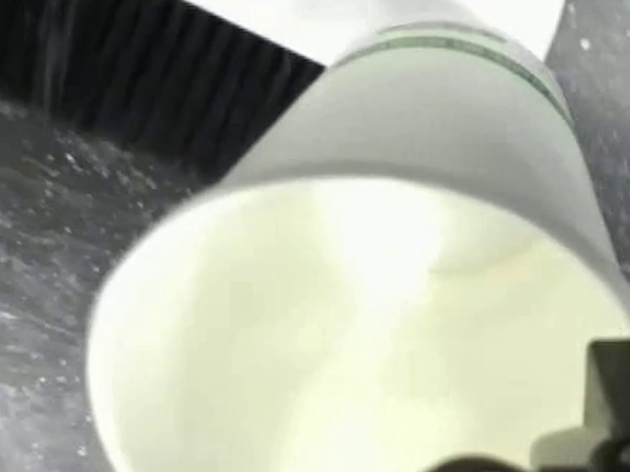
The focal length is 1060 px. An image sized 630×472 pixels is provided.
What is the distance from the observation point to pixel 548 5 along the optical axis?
0.27 meters

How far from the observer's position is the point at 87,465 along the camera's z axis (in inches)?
17.99

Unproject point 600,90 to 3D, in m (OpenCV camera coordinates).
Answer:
(0.086, -0.044, 0.313)

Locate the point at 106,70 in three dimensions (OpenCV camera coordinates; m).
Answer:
(-0.056, -0.045, 0.303)

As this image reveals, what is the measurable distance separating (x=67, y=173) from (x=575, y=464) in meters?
0.25

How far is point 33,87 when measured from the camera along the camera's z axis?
12.12 inches

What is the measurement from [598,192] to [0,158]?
192 mm

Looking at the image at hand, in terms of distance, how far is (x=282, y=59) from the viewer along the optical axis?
0.29m

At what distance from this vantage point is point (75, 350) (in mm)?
411

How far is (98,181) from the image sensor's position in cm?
35.7

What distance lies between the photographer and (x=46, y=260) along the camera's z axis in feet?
1.25

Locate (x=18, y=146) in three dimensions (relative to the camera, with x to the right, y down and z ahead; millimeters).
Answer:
(-92, -28, 351)

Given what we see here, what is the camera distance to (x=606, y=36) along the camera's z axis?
0.991 ft

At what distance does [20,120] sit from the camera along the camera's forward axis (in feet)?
1.13
